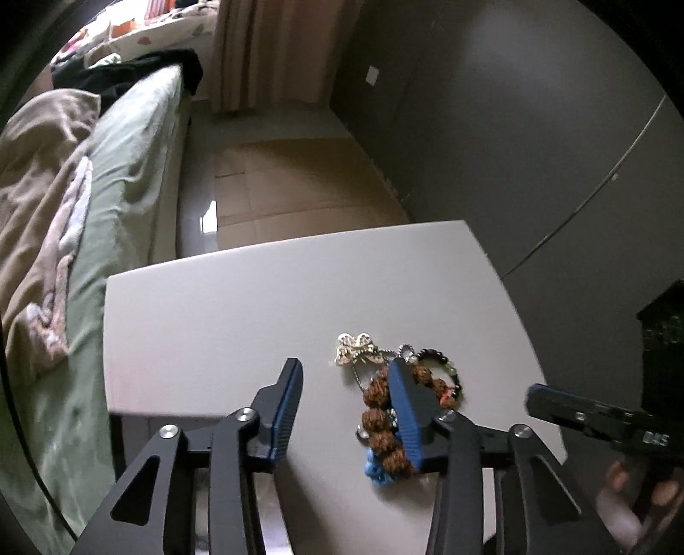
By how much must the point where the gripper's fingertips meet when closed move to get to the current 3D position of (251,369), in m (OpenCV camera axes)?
(-0.072, 0.022, 0.060)

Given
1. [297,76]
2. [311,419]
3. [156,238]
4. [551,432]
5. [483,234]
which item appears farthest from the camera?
[297,76]

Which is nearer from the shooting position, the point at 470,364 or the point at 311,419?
the point at 311,419

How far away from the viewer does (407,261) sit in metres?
0.28

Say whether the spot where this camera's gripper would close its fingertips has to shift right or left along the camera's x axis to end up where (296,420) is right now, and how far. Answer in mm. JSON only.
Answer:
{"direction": "left", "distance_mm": 35}

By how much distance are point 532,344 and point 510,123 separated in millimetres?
589

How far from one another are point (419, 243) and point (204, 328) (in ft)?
0.79

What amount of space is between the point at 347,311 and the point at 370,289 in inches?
1.31

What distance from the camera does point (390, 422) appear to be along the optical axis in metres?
0.17

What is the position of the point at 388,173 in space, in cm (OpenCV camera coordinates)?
(18.9, -51.8, 101.1)

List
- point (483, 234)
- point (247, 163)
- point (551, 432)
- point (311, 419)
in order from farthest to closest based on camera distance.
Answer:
point (247, 163) → point (483, 234) → point (551, 432) → point (311, 419)

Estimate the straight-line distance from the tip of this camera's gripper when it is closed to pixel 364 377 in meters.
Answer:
0.09

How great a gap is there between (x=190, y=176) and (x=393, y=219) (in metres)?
0.83

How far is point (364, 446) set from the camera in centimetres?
18.3

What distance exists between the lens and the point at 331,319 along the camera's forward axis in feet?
0.74

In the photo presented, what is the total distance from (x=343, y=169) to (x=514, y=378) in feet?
3.38

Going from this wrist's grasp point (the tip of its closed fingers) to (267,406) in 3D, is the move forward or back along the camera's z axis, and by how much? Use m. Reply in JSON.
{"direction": "back", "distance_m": 0.048}

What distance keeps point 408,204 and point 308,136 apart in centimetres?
61.7

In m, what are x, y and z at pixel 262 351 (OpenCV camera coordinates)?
(-0.065, 0.043, 0.200)

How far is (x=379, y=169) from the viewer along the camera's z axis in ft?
3.48

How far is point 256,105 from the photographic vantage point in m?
1.11

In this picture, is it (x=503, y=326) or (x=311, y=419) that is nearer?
(x=311, y=419)

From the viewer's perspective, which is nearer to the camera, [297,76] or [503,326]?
[503,326]

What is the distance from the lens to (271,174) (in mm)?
927

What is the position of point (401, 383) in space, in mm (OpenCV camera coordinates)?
(23, 35, 101)

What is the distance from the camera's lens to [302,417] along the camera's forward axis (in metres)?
0.18

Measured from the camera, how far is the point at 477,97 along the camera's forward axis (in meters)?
0.52
